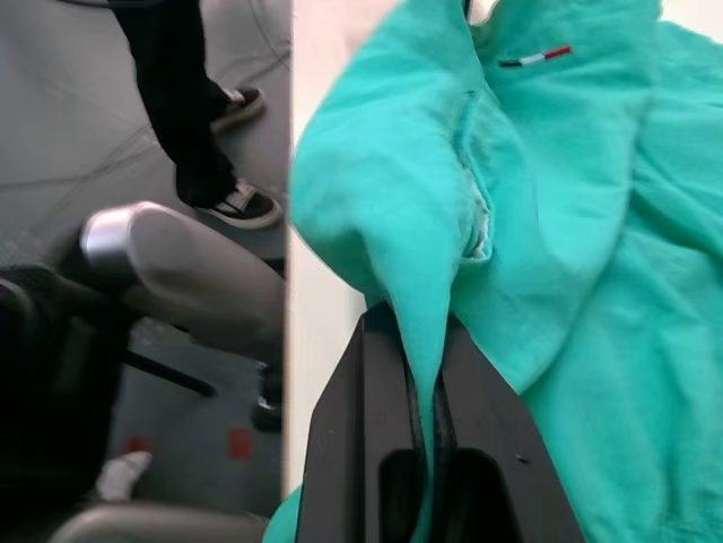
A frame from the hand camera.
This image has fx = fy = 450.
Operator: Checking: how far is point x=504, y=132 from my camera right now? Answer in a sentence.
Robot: The camera is separated from point x=504, y=132 by 16.2 cm.
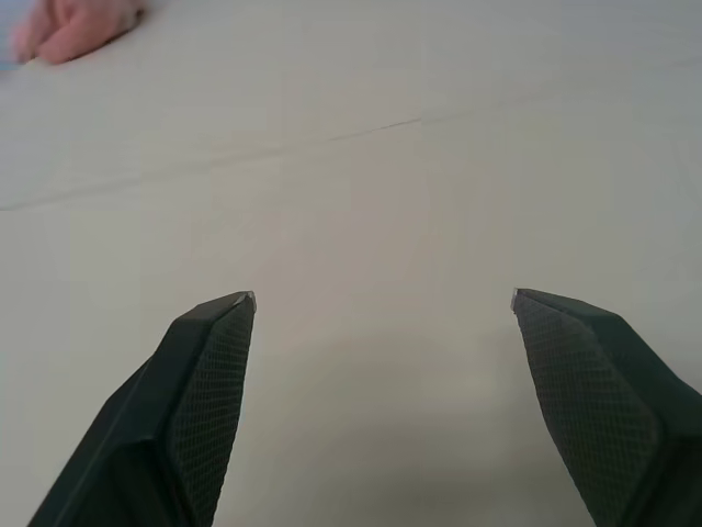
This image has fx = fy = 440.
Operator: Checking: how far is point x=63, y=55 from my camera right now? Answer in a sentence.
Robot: The camera is separated from point x=63, y=55 by 42.2 cm.
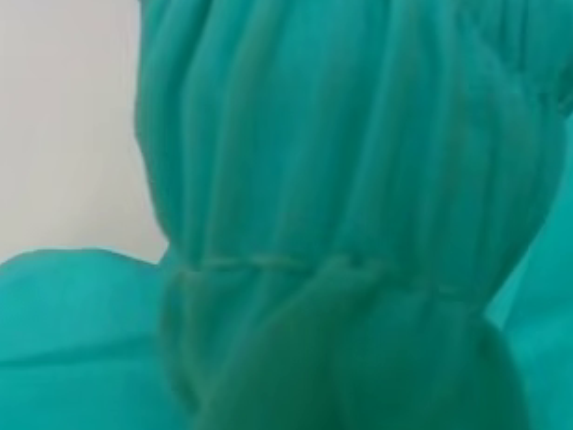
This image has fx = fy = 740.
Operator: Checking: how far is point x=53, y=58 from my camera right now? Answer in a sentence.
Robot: The camera is separated from point x=53, y=58 by 24.2 cm.
